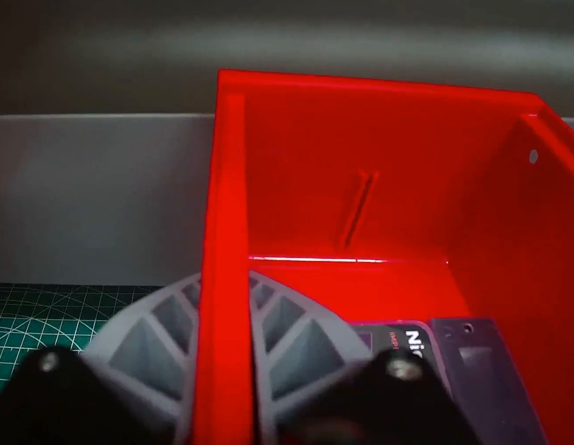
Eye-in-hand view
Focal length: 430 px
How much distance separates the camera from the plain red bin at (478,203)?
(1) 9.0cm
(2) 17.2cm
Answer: (2) 17.2cm
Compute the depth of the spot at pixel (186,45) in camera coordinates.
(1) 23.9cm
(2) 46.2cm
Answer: (1) 23.9cm
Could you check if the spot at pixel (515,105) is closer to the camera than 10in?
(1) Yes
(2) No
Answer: (1) Yes
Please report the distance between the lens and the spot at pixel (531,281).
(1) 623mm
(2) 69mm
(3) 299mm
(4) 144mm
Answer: (4) 144mm
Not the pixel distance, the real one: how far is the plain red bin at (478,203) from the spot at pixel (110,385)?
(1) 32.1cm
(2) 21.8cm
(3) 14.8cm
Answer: (3) 14.8cm
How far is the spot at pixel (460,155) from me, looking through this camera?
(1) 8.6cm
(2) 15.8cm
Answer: (2) 15.8cm
